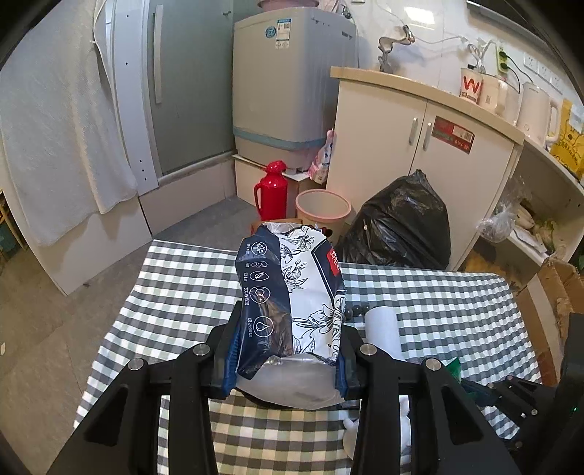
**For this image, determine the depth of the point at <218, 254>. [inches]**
Approximately 10.6 inches.

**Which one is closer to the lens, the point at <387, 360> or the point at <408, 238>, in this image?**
The point at <387, 360>.

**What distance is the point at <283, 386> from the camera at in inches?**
Approximately 3.4 inches.

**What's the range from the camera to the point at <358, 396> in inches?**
Approximately 2.5 inches.

